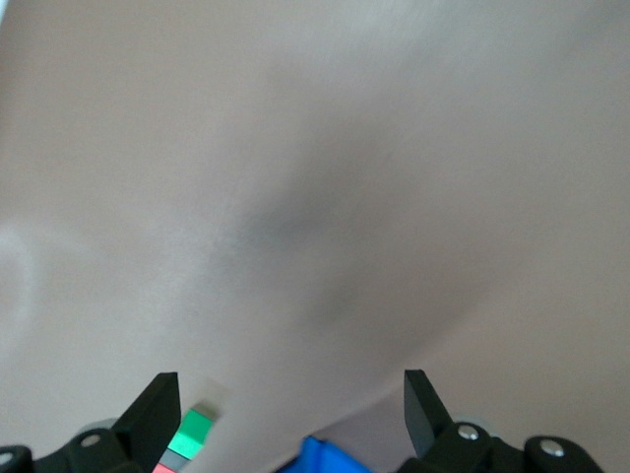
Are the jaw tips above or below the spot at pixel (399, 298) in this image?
Below.

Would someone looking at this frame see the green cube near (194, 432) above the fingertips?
No.

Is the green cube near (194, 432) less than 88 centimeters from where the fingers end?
Yes.

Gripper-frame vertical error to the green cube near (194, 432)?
21.5 centimeters down.

